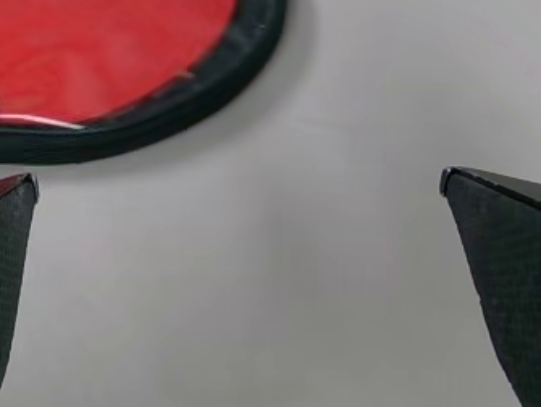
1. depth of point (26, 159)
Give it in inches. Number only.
10.5
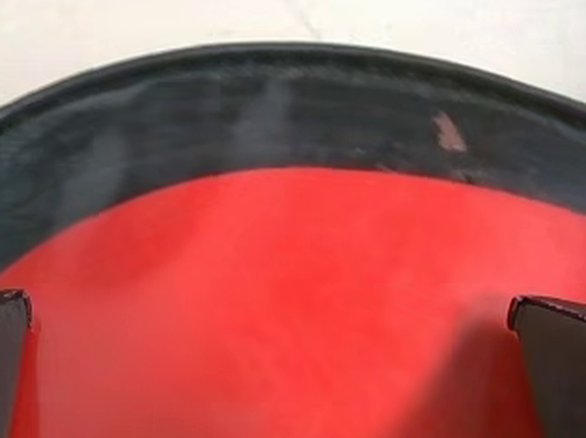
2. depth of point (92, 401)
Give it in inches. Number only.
3.7
